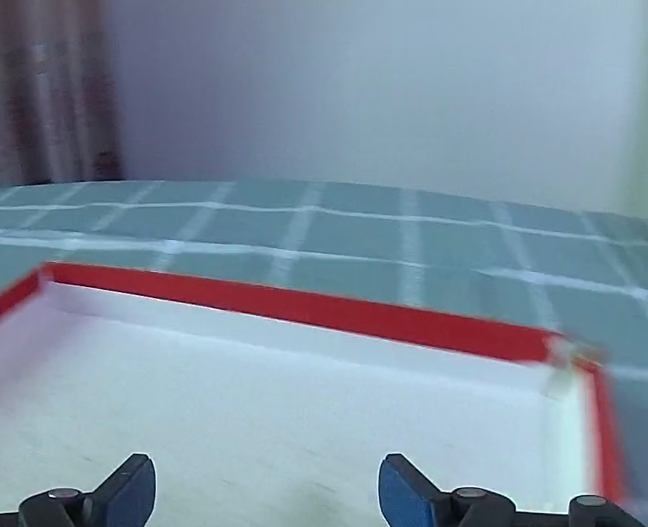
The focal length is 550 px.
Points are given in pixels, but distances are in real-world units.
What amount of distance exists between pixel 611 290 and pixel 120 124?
1180 mm

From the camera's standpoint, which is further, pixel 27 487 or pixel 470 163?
pixel 470 163

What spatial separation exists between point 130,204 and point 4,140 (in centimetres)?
65.3

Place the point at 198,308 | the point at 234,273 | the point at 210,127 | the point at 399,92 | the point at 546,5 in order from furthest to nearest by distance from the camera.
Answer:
the point at 210,127, the point at 399,92, the point at 546,5, the point at 234,273, the point at 198,308

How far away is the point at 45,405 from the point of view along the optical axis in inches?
9.46

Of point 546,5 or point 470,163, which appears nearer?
point 546,5

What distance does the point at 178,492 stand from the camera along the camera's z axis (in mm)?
200

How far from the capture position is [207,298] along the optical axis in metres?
0.29

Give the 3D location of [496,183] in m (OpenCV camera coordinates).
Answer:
(0.317, -0.151, 0.972)

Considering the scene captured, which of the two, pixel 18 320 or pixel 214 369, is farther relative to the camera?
pixel 18 320

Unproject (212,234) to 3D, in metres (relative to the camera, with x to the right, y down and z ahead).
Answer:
(-0.089, -0.024, 0.437)

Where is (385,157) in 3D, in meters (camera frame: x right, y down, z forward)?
(0.118, -0.203, 1.039)

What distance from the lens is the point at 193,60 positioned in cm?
110.9

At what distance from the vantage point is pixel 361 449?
0.22 metres

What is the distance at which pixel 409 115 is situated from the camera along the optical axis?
0.99 metres

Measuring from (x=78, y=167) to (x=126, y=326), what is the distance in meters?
1.05

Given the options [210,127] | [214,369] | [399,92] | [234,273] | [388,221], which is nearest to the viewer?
[214,369]

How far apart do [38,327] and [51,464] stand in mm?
123

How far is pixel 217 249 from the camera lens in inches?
16.10

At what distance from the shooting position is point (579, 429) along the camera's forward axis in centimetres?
21.2

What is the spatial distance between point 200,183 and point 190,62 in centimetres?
67.4

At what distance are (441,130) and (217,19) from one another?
50.4cm

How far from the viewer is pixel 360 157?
41.67 inches
